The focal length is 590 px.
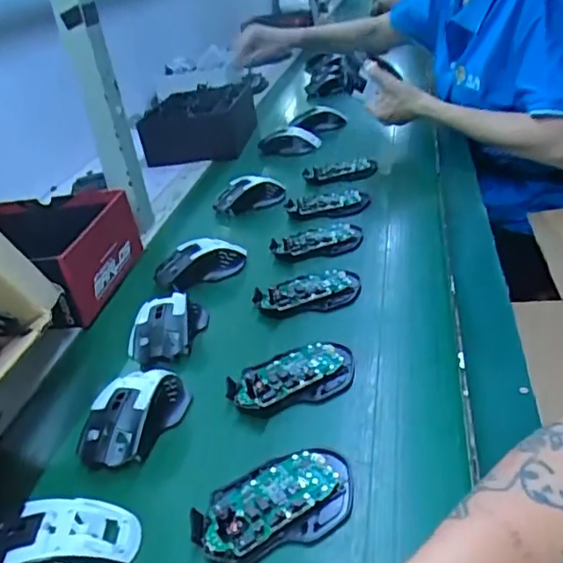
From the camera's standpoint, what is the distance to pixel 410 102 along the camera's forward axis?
0.915 metres

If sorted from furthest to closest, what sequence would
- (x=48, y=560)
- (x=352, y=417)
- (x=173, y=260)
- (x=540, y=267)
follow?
(x=540, y=267) > (x=173, y=260) > (x=352, y=417) > (x=48, y=560)

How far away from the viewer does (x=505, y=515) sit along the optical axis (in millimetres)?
296

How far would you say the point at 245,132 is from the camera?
1199 millimetres

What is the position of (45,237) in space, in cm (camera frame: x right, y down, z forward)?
(-32.4, -6.0, 80.7)

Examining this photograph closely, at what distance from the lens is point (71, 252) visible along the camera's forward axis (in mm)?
628

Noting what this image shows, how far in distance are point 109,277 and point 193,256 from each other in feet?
0.339

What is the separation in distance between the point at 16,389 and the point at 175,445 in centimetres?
19.9

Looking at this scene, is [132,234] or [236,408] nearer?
[236,408]

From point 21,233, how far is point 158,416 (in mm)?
443

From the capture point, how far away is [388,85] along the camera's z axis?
898 mm

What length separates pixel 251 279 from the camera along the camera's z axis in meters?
0.705

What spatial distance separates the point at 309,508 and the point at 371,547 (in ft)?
0.155

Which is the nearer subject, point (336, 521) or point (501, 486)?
point (501, 486)

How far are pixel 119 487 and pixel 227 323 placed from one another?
22.5 centimetres

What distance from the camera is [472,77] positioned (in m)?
0.949

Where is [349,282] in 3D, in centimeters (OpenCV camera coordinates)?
(7.4, 0.1, 64.1)

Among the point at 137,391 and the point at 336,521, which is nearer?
the point at 336,521

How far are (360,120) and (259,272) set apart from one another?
39.1cm

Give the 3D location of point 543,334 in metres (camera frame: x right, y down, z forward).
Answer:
(0.369, 0.075, 0.830)

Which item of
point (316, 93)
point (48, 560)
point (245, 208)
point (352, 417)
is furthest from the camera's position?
point (316, 93)

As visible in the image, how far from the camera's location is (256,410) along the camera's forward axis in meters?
0.493

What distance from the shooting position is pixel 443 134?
94.1 centimetres
